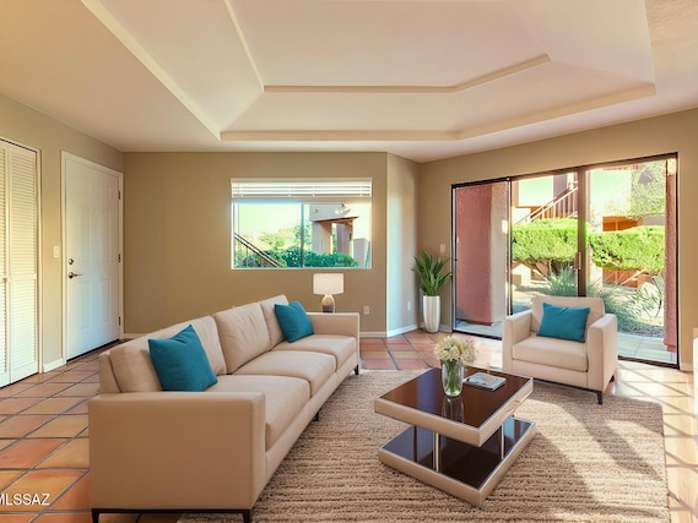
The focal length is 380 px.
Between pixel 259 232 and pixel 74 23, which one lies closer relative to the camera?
pixel 74 23

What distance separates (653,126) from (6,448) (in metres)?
6.29

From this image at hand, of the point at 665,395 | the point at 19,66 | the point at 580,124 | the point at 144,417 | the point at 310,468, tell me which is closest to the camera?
the point at 144,417

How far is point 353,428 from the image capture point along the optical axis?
2622mm

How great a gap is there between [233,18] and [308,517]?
3149mm

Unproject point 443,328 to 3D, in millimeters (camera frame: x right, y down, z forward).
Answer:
(1450, 1042, 5840)

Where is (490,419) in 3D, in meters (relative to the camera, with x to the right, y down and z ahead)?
(0.71, 0.81, 1.93)

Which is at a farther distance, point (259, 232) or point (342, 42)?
point (259, 232)

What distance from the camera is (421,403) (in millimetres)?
2135

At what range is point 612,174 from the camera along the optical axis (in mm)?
4511

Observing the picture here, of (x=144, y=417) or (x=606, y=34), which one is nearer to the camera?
(x=144, y=417)

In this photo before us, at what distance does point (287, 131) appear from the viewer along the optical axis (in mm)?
4741

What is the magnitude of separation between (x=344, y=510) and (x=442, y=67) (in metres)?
3.50

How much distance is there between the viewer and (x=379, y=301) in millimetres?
5358

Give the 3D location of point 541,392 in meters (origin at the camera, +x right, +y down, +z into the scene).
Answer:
(1.65, 1.13, 3.29)

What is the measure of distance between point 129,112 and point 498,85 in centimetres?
369

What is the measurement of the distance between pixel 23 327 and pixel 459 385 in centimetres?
402

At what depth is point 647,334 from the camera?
14.4 feet

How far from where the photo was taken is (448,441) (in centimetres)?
225

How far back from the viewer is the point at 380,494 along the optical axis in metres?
1.91

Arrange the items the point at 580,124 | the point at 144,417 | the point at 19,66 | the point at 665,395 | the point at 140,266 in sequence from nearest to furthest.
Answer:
the point at 144,417, the point at 19,66, the point at 665,395, the point at 580,124, the point at 140,266

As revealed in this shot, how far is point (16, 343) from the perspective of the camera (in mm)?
3447

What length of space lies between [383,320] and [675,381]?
3115 millimetres
